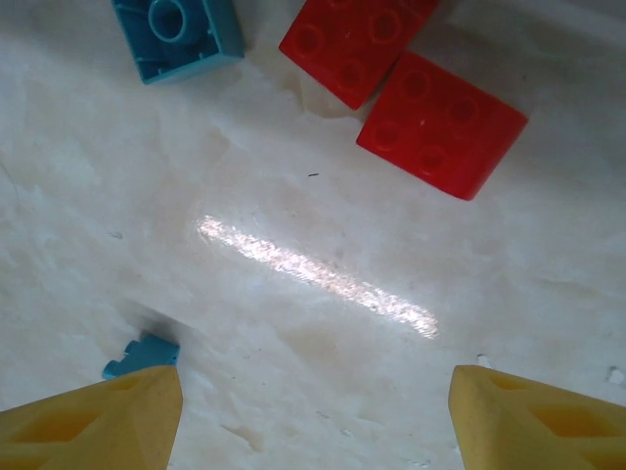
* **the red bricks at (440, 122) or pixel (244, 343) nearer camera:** the red bricks at (440, 122)
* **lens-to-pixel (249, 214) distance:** 0.165 m
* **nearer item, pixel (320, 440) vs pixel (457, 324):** pixel (457, 324)
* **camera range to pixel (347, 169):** 0.149 m
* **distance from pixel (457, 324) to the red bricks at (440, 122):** 0.088 m
